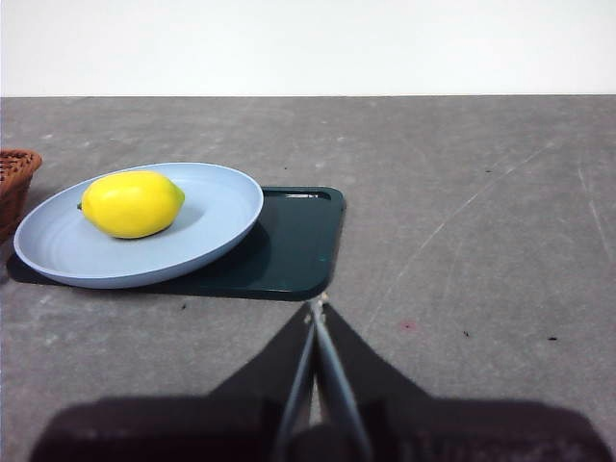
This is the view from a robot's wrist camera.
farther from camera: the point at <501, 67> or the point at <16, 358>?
The point at <501, 67>, it's more distant.
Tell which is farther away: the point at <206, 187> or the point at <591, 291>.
The point at <206, 187> lies farther out.
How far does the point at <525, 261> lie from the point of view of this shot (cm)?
I'd estimate 34.3cm.
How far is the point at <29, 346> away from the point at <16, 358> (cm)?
1.1cm or so.
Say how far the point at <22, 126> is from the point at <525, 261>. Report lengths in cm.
That's roughly 73.1cm.
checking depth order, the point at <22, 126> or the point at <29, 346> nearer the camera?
The point at <29, 346> is nearer.
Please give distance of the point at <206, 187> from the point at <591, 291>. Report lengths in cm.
My estimate is 34.3cm.
